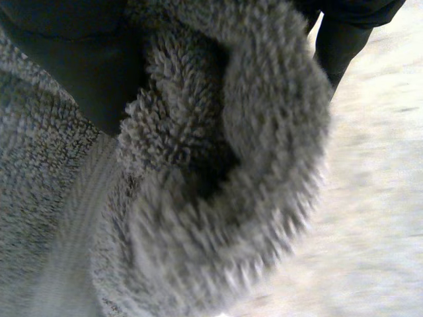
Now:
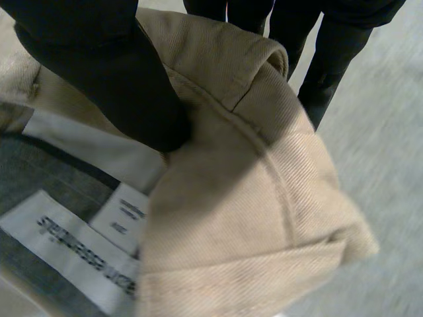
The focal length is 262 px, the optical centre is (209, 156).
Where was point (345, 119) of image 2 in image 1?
[394, 198]
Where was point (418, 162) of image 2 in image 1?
out of view
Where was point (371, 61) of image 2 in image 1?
[409, 136]
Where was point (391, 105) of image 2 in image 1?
out of view
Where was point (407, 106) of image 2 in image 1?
out of view
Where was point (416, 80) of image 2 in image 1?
out of view
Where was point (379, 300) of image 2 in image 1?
out of view
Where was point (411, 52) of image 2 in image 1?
out of view
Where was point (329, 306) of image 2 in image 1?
out of view
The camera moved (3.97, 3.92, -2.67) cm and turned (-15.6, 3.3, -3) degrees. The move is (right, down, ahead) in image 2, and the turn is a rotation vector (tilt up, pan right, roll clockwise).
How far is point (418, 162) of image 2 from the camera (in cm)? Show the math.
Same point in image 1: out of view, so can't triangulate
Depth ≈ 53.0 cm
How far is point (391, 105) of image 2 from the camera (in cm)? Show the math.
Same point in image 1: out of view, so can't triangulate
Depth ≈ 54.2 cm
